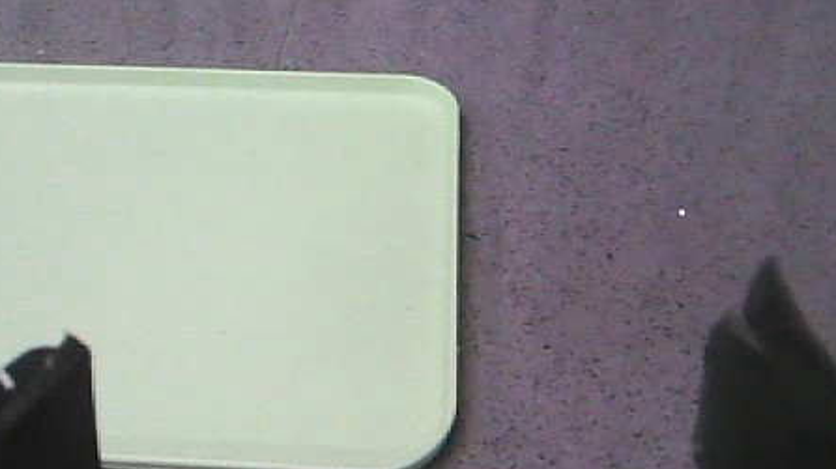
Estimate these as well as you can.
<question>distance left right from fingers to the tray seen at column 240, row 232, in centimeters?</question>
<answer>6.8 cm to the left or so.</answer>
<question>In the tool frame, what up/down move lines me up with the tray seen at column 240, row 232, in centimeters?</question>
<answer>It's 12.1 cm down in the gripper's frame.</answer>
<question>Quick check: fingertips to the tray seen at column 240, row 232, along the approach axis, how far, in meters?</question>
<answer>Around 0.305 m to go.</answer>
